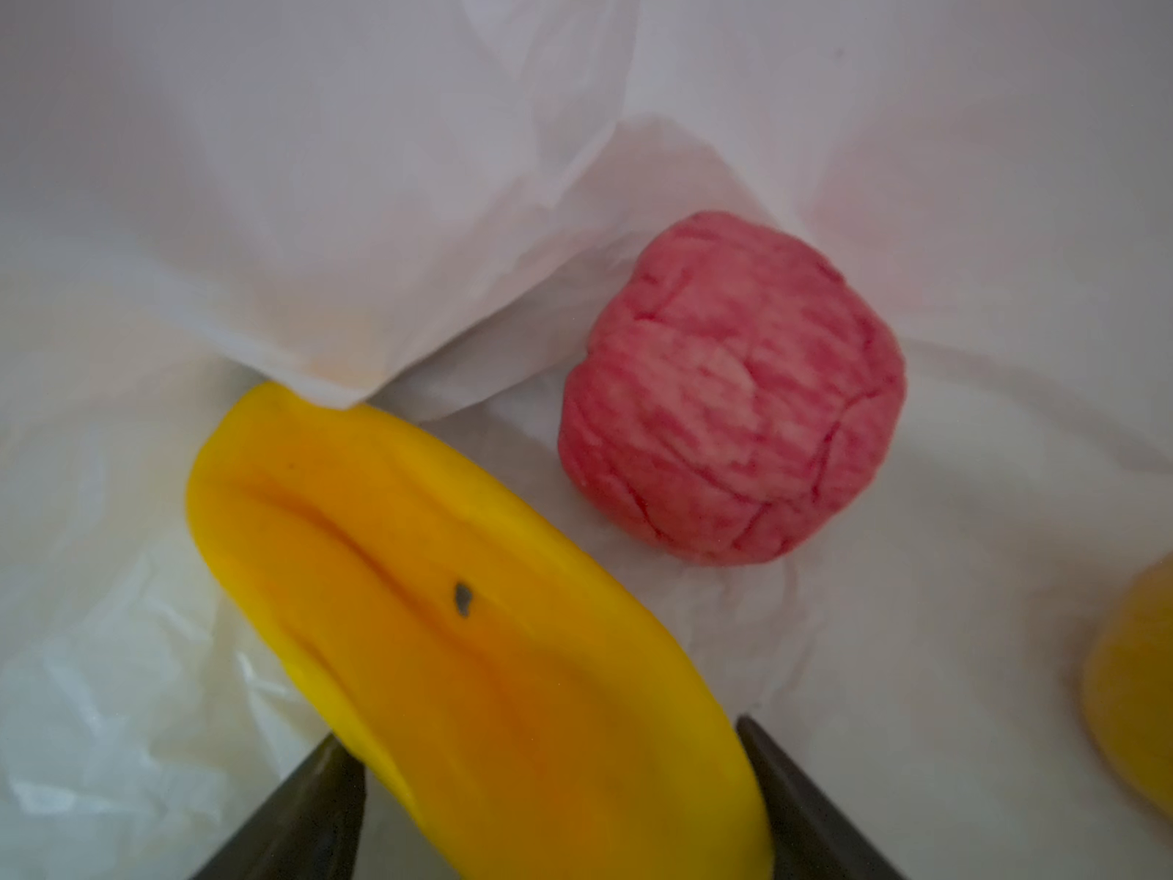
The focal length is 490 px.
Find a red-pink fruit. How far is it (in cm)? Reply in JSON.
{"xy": [732, 386], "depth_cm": 9.0}
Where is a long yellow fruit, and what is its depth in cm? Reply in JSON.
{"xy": [464, 609], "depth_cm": 8.5}
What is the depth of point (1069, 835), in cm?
10.6
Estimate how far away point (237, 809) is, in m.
0.099
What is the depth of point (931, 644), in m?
0.124
